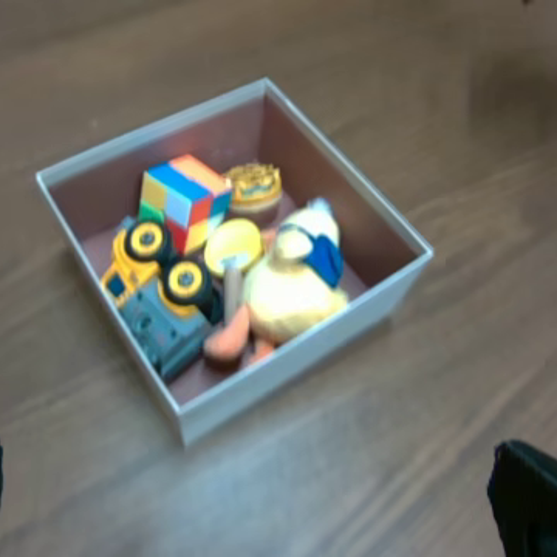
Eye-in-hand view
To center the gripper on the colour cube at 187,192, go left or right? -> left
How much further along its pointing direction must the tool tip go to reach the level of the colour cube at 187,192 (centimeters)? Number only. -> 28.8
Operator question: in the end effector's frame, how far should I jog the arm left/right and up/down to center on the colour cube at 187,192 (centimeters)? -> left: 4.6 / down: 3.3
